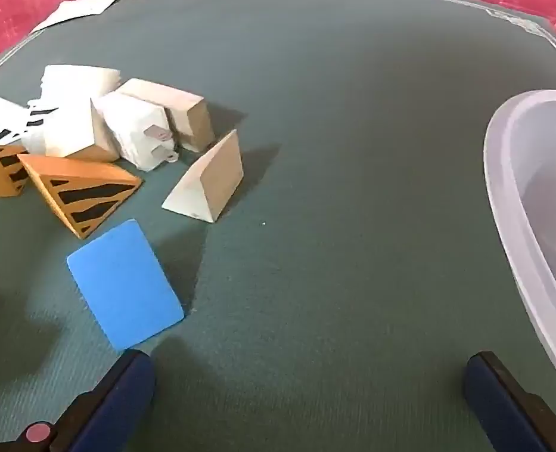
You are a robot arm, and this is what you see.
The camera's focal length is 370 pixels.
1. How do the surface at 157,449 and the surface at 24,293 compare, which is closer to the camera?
The surface at 157,449.
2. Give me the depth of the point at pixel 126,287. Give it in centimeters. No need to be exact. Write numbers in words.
Eleven centimetres.
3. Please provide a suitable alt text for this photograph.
Several small blocks, including a blue one and an orange one with black stripes, rest on a dark surface near a pale container, with gripper tips at the lower edge.
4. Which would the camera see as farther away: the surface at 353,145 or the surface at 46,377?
The surface at 353,145.
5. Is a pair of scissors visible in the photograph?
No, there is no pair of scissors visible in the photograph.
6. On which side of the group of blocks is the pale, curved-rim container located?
To the right of the blocks
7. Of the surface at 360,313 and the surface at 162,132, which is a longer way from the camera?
The surface at 162,132.
